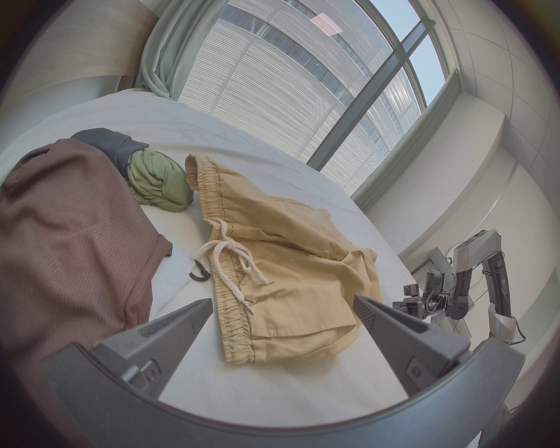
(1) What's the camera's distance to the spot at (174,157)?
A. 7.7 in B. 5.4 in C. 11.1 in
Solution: C. 11.1 in
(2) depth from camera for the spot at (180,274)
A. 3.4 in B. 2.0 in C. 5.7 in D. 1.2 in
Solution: C. 5.7 in
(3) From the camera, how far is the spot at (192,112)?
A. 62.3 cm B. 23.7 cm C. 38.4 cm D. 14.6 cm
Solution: A. 62.3 cm
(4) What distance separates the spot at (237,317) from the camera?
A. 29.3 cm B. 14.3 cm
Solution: B. 14.3 cm
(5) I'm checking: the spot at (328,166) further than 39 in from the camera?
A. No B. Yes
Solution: B. Yes
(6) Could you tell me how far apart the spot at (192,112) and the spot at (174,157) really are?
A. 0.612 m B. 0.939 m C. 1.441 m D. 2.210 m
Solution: A. 0.612 m
